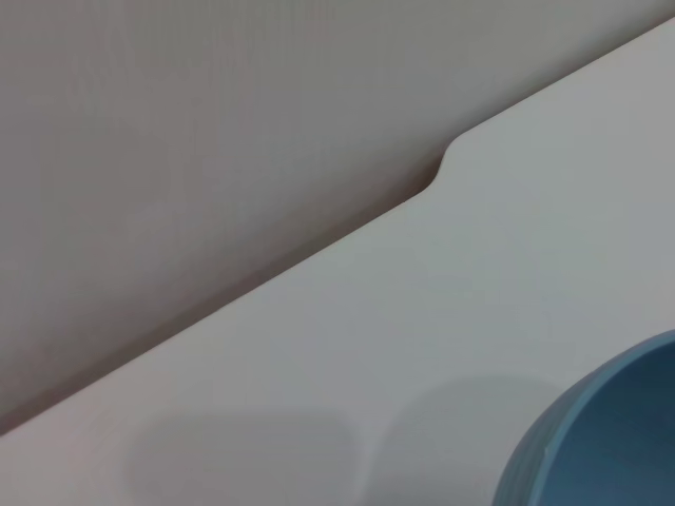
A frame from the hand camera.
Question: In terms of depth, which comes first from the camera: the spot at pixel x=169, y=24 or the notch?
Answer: spot at pixel x=169, y=24

